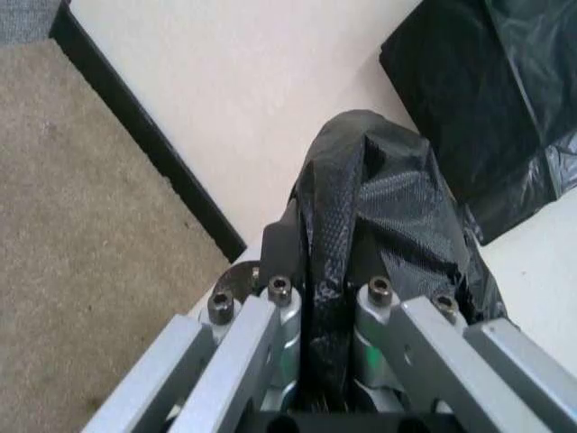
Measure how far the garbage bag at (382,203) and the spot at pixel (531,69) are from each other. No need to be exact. Around 0.39 meters, point to point.
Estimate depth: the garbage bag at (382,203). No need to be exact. 0.13 meters from the camera.
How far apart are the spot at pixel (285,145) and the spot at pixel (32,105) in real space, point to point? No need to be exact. I get 0.39 meters.
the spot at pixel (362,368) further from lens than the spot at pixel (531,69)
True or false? false
